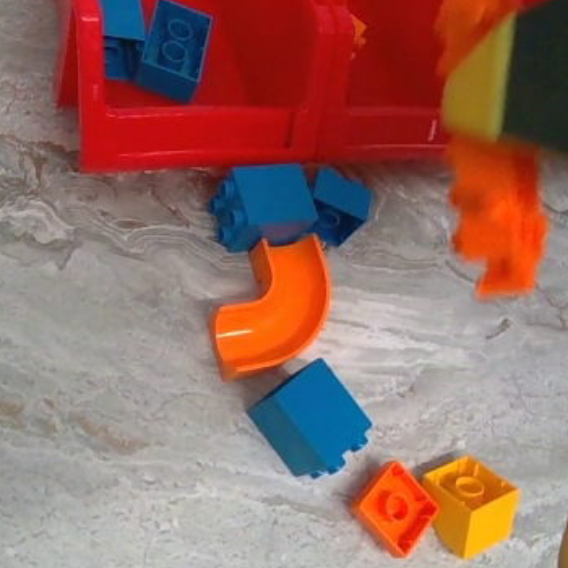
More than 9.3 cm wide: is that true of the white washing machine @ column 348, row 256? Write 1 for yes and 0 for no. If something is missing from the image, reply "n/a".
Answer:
n/a
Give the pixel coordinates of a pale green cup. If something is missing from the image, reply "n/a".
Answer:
n/a
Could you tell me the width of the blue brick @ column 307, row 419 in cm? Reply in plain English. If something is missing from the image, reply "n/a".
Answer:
It's about 4.3 cm across.
